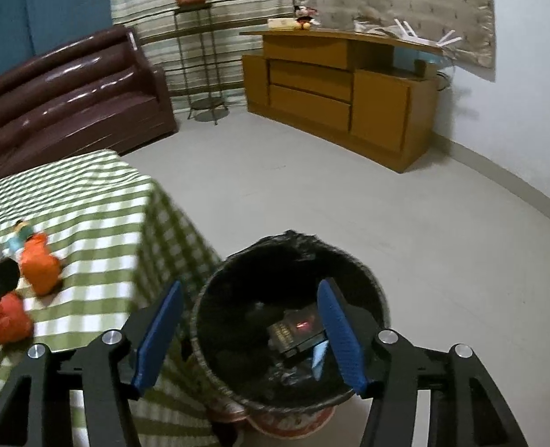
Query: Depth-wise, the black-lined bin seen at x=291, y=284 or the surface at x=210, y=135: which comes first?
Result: The black-lined bin seen at x=291, y=284.
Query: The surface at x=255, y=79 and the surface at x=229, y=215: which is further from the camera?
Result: The surface at x=255, y=79.
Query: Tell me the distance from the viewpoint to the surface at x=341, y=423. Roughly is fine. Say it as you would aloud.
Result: Fifty centimetres.
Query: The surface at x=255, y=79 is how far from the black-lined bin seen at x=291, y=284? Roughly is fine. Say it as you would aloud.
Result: One hundred sixty-eight centimetres.
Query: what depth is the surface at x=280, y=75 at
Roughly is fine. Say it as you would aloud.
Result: One hundred forty-eight centimetres.
